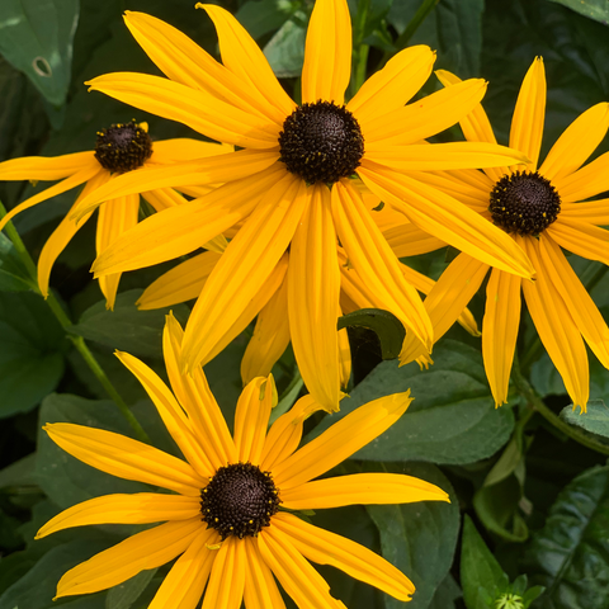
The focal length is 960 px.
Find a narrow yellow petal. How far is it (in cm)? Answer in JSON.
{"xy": [124, 511], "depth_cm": 19.5}
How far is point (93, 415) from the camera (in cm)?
25.6
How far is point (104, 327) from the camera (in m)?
0.234
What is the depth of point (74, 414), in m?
0.254
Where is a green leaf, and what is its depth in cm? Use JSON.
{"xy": [433, 411], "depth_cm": 23.8}
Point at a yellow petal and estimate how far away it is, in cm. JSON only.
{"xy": [315, 298], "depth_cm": 17.8}
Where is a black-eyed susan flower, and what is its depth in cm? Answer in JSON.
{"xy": [235, 496], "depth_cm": 19.9}
